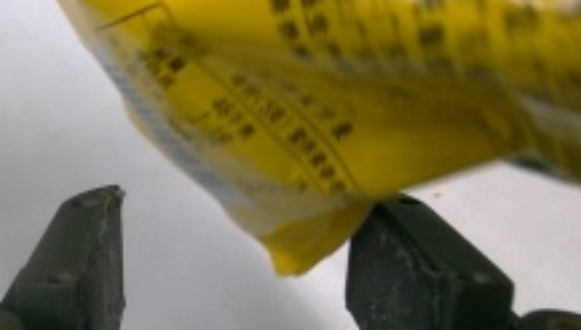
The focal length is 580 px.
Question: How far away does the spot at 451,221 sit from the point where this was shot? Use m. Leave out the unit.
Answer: 0.196

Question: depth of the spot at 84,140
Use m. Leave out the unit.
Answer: 0.223

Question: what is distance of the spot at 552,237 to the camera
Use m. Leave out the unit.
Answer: 0.192

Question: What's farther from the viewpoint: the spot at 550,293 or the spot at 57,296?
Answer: spot at 550,293

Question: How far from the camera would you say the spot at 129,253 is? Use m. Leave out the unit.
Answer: 0.188

